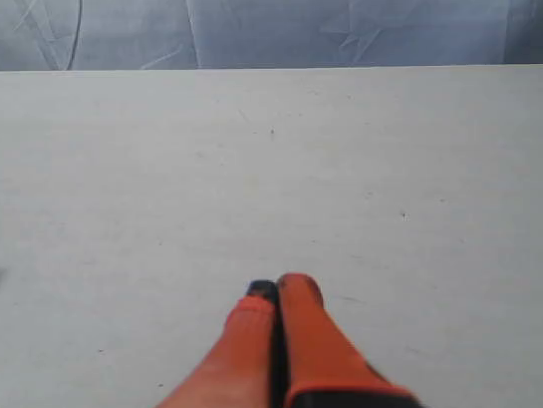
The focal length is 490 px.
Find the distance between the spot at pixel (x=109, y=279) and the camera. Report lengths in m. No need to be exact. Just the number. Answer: 0.37
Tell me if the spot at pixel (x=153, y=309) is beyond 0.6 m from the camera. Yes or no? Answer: No
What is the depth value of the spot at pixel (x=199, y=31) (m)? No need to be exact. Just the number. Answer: 0.76
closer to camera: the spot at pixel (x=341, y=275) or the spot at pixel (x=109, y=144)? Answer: spot at pixel (x=341, y=275)
